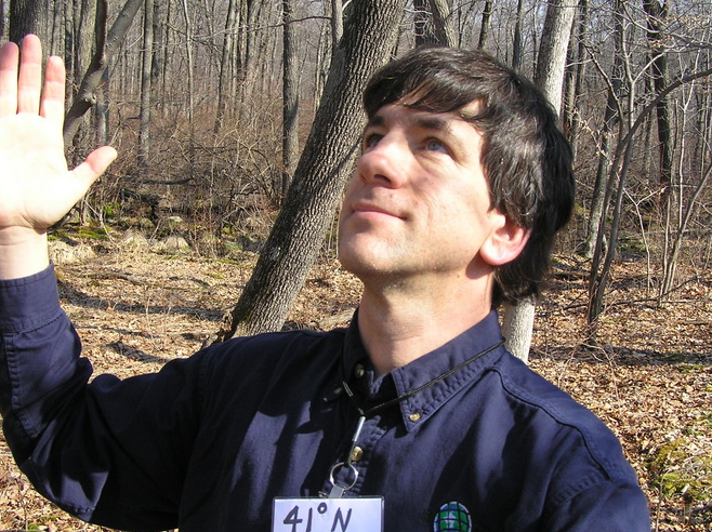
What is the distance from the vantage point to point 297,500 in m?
1.35

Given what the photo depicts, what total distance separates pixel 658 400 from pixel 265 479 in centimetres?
541

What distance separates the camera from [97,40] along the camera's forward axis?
262cm

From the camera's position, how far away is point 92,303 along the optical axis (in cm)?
942

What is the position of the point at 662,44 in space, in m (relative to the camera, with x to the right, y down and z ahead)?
(3.02, -2.18, 6.63)

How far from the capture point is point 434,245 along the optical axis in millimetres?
1455

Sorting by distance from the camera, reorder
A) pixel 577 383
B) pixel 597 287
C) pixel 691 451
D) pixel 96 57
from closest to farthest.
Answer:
1. pixel 96 57
2. pixel 691 451
3. pixel 577 383
4. pixel 597 287

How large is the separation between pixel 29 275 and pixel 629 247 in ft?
46.6

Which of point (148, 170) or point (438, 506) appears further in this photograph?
point (148, 170)

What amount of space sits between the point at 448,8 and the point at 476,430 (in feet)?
19.4

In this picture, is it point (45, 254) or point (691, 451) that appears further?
point (691, 451)

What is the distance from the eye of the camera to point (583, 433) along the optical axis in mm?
1211

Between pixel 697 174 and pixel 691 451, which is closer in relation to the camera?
pixel 691 451

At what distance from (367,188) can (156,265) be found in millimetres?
10897

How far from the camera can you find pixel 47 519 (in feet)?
14.1

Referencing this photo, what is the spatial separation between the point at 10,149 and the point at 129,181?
1326 centimetres

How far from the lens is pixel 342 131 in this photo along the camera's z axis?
203 inches

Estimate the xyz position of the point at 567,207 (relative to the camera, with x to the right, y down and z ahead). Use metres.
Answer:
(0.56, -0.16, 1.79)

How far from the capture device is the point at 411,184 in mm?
1485

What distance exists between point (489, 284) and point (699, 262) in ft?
34.2

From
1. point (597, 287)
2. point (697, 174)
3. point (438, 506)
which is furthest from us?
point (697, 174)

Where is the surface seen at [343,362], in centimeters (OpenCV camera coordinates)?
(-3, 21, 150)

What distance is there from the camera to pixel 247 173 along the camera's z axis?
45.3 ft
